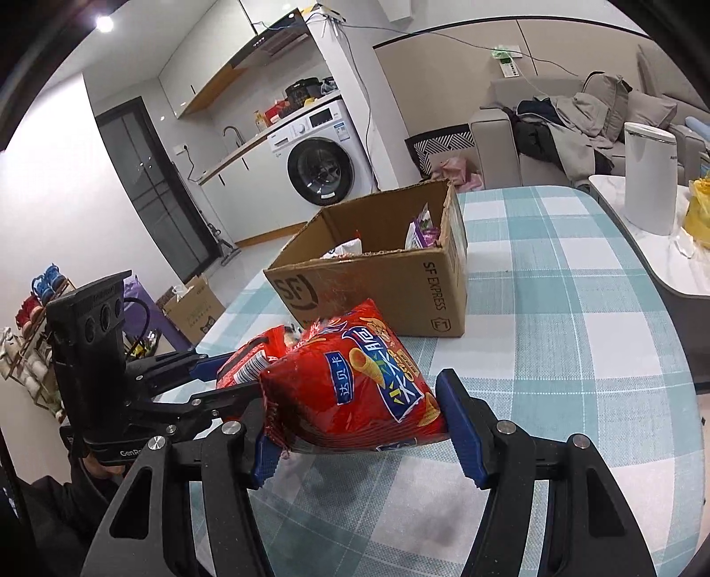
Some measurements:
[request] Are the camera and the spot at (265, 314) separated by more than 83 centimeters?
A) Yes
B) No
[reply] B
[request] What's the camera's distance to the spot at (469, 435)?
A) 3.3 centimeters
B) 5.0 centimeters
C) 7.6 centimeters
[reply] C
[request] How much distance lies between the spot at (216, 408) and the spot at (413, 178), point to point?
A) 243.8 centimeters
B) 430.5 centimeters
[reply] A
